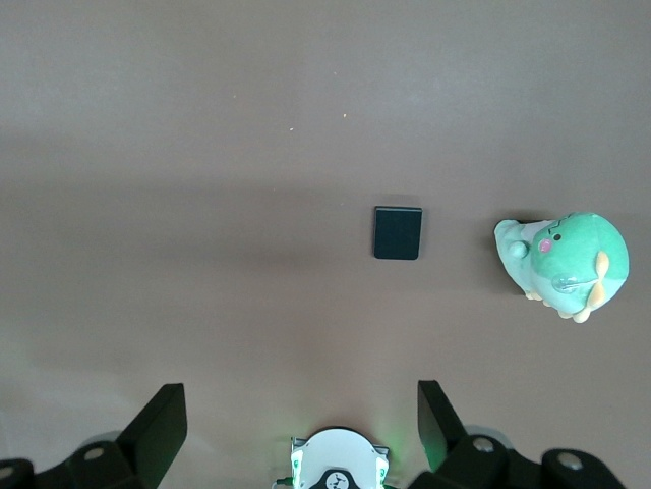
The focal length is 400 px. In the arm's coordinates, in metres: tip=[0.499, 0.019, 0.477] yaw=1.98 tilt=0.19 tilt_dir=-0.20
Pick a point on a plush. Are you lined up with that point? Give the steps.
Plush: at (559, 265)
Where the gripper would land: (350, 202)
Gap right in the picture ~ 0.253 m
Gap up in the picture ~ -0.048 m
Picture right, in the arm's axes = (cos(yaw), sin(yaw)) = (cos(1.98), sin(1.98)) = (-0.398, 0.917)
Picture up, in the arm's axes = (-sin(yaw), cos(yaw)) = (-0.917, -0.398)
Move = gap right * picture right + gap up * picture up = 0.253 * (-0.398, 0.917) + (-0.048) * (-0.917, -0.398) = (-0.057, 0.251) m
Goal = tip + move = (0.499, 0.019) + (-0.057, 0.251) = (0.442, 0.270) m
Distance to move = sqrt((-0.057)**2 + 0.251**2) = 0.257 m
Lined up (within 0.02 m)? 0.257 >= 0.02, so no
